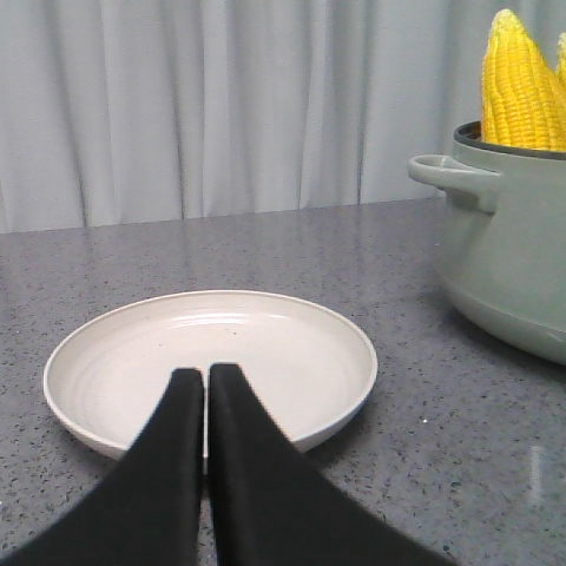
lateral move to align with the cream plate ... right by 7 centimetres
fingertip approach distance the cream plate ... 22 centimetres
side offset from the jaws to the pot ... right by 19 centimetres
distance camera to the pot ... 34 centimetres
